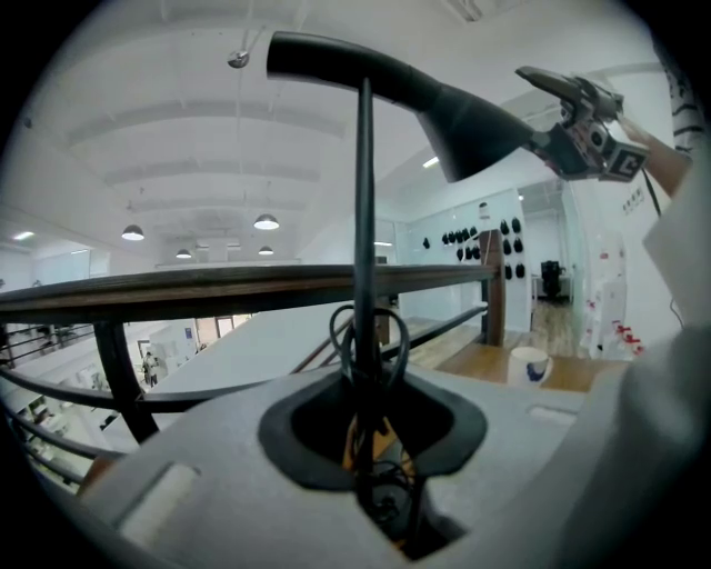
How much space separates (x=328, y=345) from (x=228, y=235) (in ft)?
20.635

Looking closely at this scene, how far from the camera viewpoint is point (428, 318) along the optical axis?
14.006 feet

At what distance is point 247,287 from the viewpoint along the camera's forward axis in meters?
0.243

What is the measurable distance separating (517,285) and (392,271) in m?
3.492

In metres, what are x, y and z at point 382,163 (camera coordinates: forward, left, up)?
(1.965, -0.250, 1.587)

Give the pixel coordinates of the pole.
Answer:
(364, 221)

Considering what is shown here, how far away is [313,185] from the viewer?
13.941ft

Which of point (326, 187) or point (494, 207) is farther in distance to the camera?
point (326, 187)

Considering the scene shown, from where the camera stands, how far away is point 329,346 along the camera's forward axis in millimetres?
2004

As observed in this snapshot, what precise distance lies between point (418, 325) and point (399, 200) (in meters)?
3.414

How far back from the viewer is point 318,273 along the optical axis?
317 millimetres

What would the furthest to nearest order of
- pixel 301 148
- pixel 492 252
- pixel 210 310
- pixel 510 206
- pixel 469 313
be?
pixel 301 148 → pixel 510 206 → pixel 492 252 → pixel 469 313 → pixel 210 310

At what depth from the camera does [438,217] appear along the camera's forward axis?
12.497 ft

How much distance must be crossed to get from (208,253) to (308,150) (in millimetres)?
5230

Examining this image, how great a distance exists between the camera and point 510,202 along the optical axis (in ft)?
7.811

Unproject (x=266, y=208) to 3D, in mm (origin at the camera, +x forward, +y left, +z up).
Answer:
(4649, 3111, 2363)

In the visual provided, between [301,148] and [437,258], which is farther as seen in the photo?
[437,258]

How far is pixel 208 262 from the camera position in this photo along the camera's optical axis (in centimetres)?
493.7
